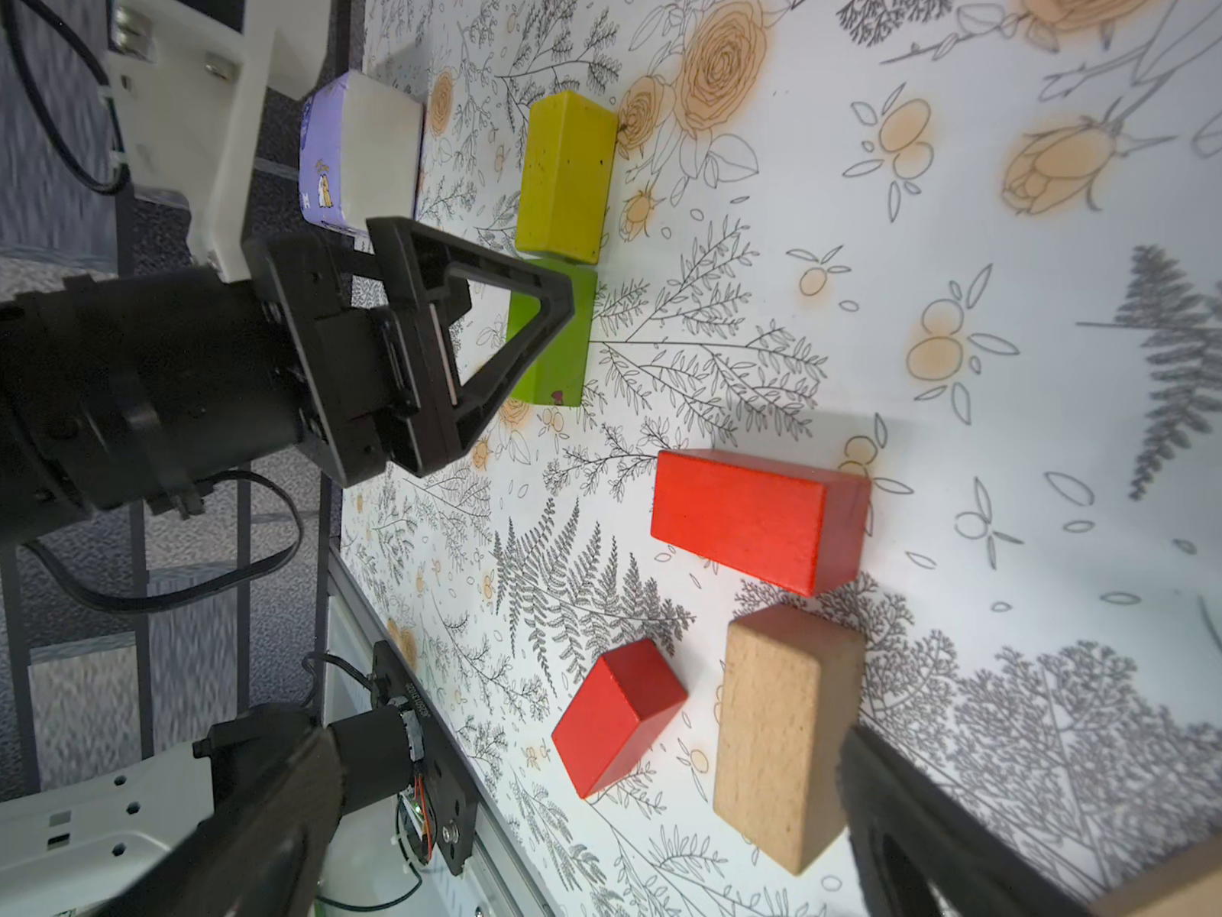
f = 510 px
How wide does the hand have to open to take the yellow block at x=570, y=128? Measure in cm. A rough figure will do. 4 centimeters
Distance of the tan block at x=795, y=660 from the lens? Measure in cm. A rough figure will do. About 14 centimeters from the camera.
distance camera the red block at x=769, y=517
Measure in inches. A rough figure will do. 6 inches from the camera.
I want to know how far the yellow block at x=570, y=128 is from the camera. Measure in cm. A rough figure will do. Estimated at 22 centimeters.
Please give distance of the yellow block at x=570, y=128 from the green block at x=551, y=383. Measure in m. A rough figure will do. Roughly 0.10 meters.
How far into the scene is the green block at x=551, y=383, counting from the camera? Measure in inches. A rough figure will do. Somewhere near 10 inches.
